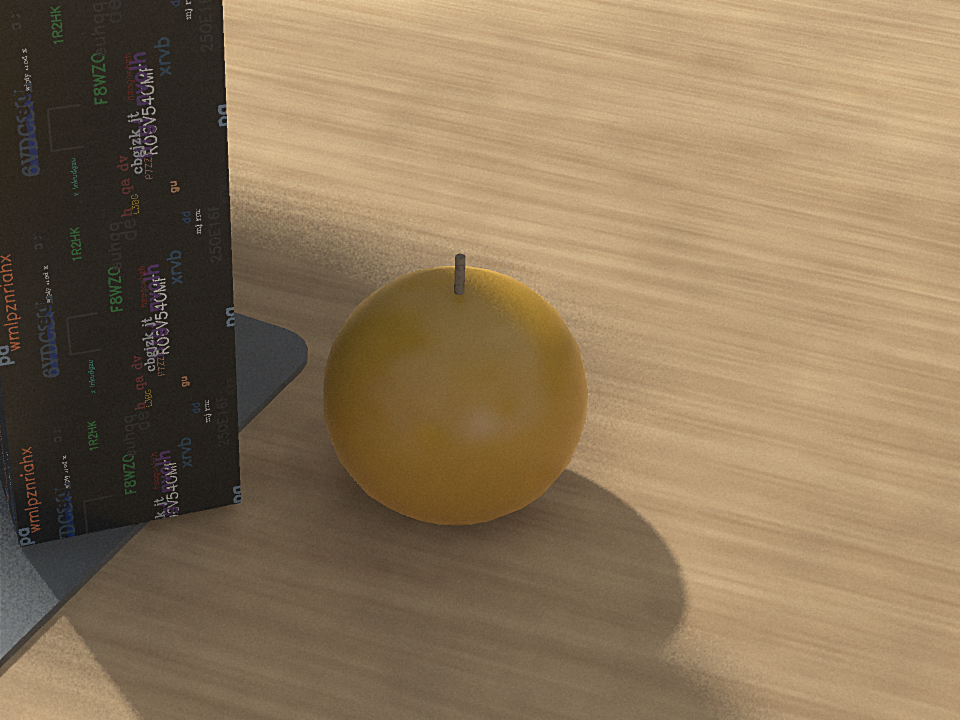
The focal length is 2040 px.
i need the depth for point x=566, y=308
Round it. approx. 60 cm
what's the real distance point x=311, y=27 to point x=68, y=411
Round it. approx. 30 cm
camera to point x=515, y=316 distance pls
Round it. approx. 49 cm
Given 130 cm, is point x=912, y=219 nearer the camera than that? yes
